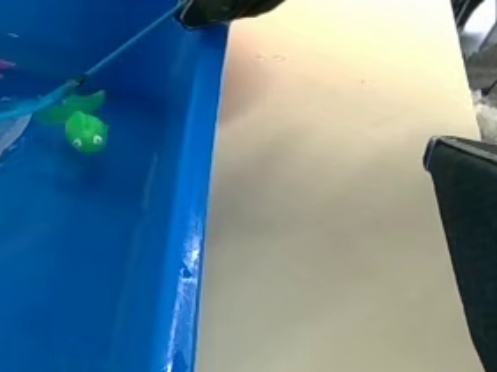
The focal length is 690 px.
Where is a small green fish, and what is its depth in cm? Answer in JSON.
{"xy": [87, 133], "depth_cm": 28.9}
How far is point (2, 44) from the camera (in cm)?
31.8
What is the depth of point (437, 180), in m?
0.099
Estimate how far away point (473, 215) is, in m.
0.088
